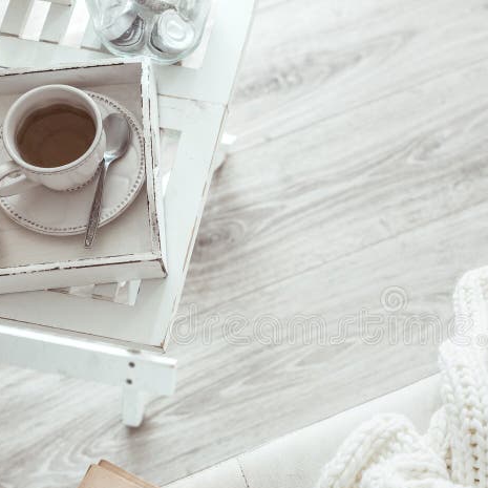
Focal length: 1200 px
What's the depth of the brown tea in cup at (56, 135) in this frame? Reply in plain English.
The estimated depth of the brown tea in cup at (56, 135) from the camera is 44 in.

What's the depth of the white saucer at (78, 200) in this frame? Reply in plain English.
The estimated depth of the white saucer at (78, 200) from the camera is 45 in.

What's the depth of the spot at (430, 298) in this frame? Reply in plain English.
The estimated depth of the spot at (430, 298) from the camera is 62 in.

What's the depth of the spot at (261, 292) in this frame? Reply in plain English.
The estimated depth of the spot at (261, 292) from the camera is 62 in.

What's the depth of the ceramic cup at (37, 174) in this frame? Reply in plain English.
The estimated depth of the ceramic cup at (37, 174) from the camera is 43 in.

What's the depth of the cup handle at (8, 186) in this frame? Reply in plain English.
The estimated depth of the cup handle at (8, 186) from the camera is 44 in.

